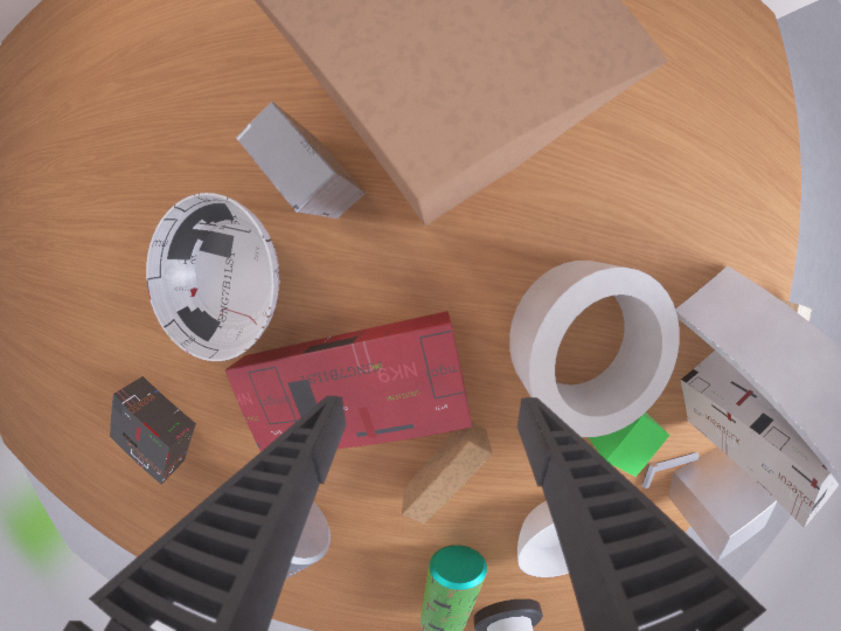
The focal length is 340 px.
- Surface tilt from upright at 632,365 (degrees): 0 deg
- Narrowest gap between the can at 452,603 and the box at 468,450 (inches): 2.5 in
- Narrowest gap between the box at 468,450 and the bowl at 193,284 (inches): 5.6 in
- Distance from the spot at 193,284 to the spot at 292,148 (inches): 5.7 in
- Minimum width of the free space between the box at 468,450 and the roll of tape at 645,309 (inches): 1.7 in
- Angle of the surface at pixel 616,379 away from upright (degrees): 0 deg
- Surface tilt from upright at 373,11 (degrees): 90 deg
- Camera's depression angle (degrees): 77 deg
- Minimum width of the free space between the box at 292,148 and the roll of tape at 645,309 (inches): 4.7 in
